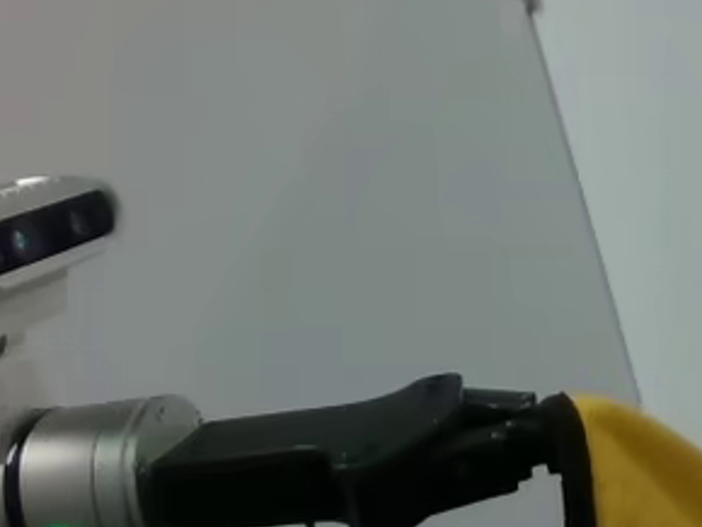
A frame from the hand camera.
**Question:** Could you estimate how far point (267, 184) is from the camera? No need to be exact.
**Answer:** 95 centimetres.

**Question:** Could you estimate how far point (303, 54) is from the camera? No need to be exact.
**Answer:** 100 centimetres.

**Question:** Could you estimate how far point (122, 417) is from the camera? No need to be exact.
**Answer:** 50 centimetres.

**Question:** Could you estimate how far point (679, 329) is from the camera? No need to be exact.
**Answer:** 92 centimetres.

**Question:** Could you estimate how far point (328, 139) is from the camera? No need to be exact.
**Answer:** 98 centimetres.

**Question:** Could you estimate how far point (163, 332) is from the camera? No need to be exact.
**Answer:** 89 centimetres.

